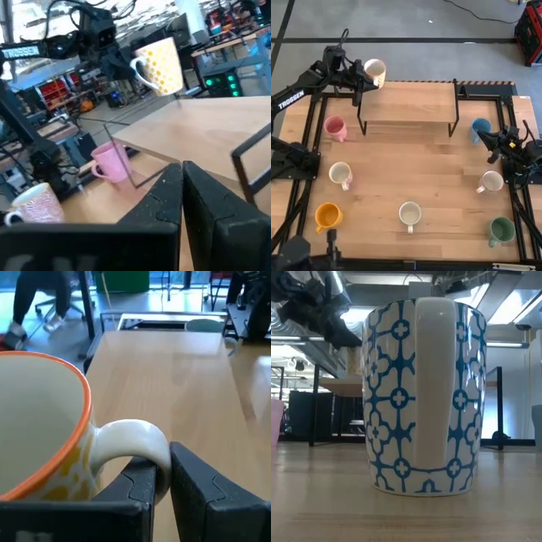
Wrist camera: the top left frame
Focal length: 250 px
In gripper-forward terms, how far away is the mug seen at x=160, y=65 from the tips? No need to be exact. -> Around 0.43 m.
